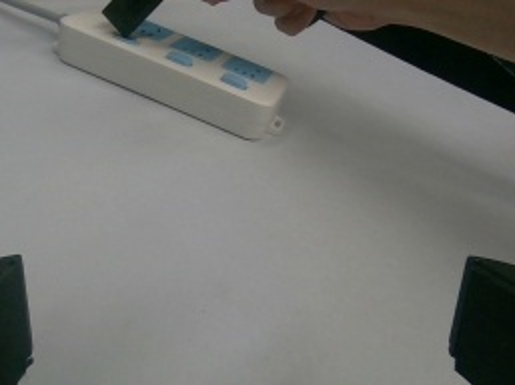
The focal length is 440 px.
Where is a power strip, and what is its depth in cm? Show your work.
Location: (157, 63)
Edges: (60, 23), (277, 111)
Apparent size = √((277 - 60)² + (111 - 23)²) = 234 px
Physical size ≈ 16.6 cm
Depth = focal length · physical size / apparent size = 440 · 16.6 / 234 = 31.2 cm
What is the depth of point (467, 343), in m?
0.088
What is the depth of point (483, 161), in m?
0.384
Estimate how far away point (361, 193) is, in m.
0.294
